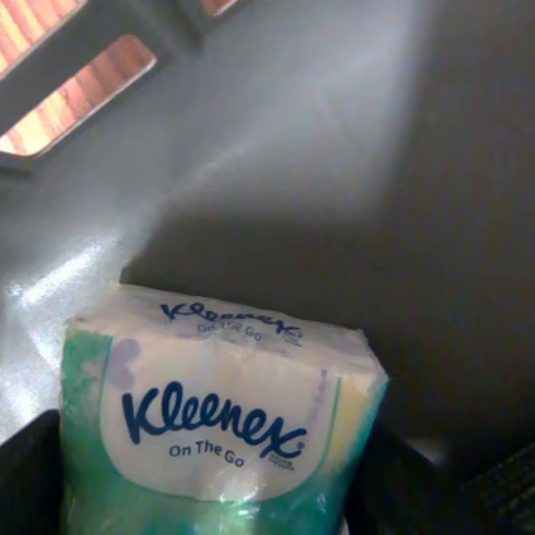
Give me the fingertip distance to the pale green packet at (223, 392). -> About 2.9 cm
